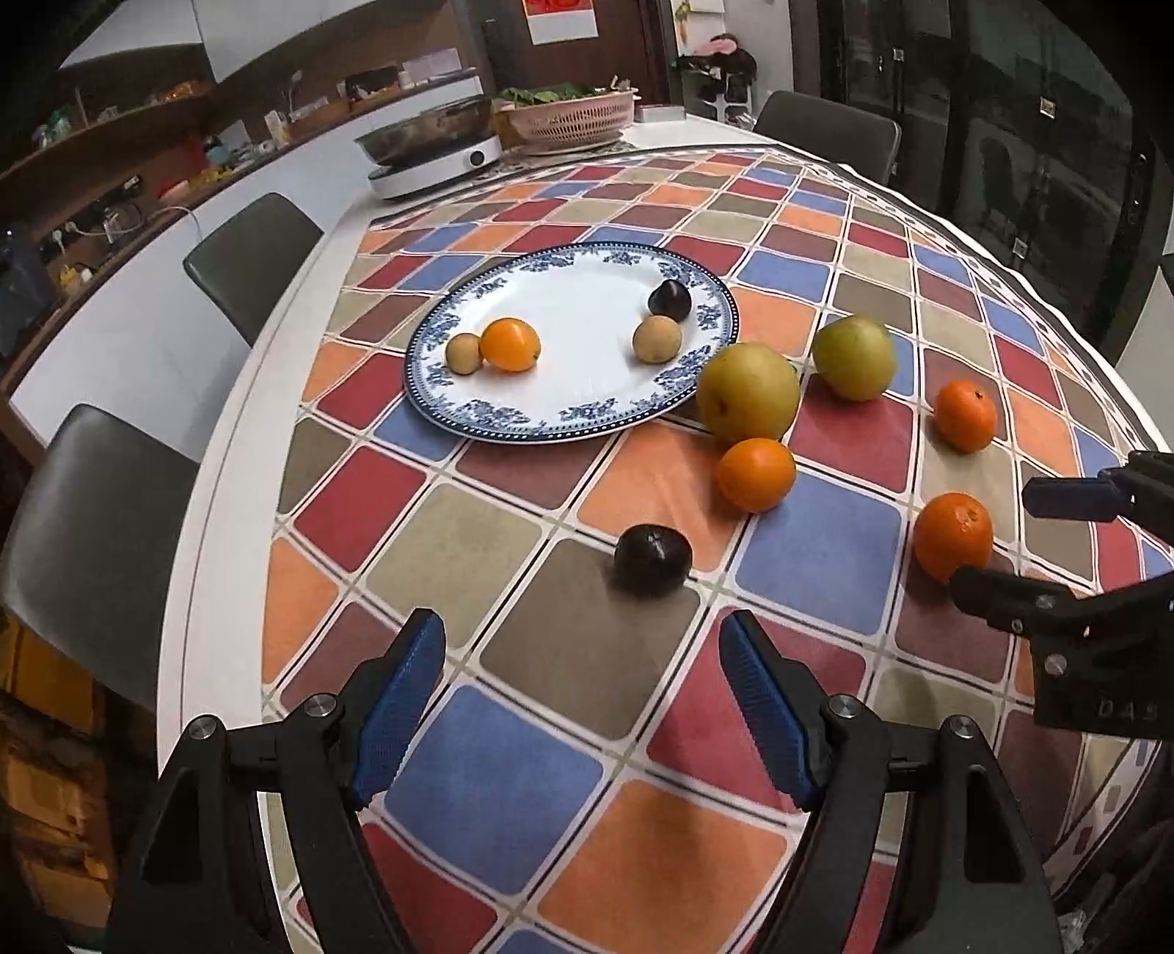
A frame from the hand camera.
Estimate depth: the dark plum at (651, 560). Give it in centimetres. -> ~16.3 cm
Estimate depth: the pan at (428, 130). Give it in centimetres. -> ~51.3 cm
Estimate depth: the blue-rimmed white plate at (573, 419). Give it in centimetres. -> ~22.2 cm
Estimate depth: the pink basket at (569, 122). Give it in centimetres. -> ~54.3 cm
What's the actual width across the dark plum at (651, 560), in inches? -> ~1.2 in
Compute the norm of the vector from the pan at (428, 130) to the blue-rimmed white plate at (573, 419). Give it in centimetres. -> ~67.1 cm
